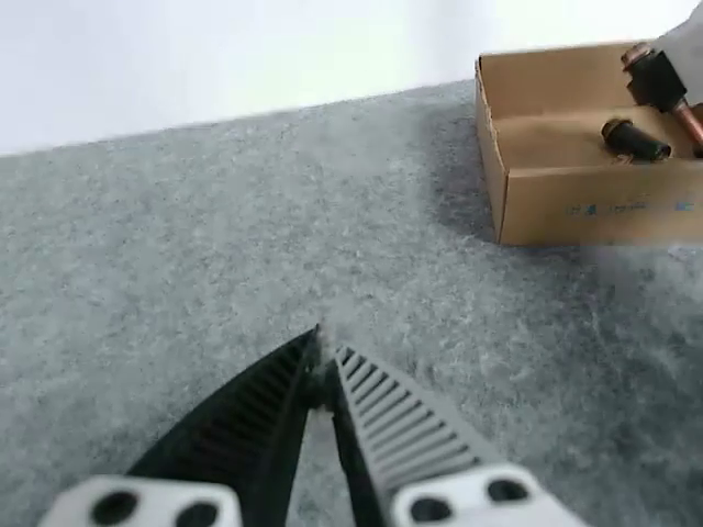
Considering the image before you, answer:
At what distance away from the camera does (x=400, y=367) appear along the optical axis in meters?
0.239

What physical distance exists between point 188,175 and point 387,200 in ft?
0.549

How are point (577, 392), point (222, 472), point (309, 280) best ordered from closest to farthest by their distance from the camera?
point (222, 472), point (577, 392), point (309, 280)

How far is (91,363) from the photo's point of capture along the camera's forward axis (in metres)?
0.267

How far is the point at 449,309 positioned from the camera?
10.28 inches

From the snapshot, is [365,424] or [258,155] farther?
[258,155]

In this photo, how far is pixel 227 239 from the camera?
329 mm

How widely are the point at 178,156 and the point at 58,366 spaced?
0.210 meters

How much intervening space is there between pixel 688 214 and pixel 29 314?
1.247ft

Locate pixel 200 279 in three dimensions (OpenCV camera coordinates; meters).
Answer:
(-0.093, 0.011, 0.305)

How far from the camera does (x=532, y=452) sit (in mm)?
202

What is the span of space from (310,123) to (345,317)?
227 millimetres

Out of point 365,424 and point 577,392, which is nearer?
point 365,424

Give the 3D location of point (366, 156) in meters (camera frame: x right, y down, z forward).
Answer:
(0.011, -0.081, 0.381)

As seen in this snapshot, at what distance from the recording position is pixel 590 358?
0.752ft

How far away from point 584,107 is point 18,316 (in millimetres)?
416

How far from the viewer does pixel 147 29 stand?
1.323 feet

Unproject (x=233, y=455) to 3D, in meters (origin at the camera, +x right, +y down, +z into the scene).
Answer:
(-0.021, 0.034, 0.088)

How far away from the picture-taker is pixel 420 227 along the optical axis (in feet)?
1.024

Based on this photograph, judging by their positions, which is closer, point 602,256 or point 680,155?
point 602,256

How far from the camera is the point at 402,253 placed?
0.976 feet

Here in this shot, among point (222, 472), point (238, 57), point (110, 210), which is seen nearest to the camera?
point (222, 472)

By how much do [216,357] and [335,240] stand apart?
10.3cm
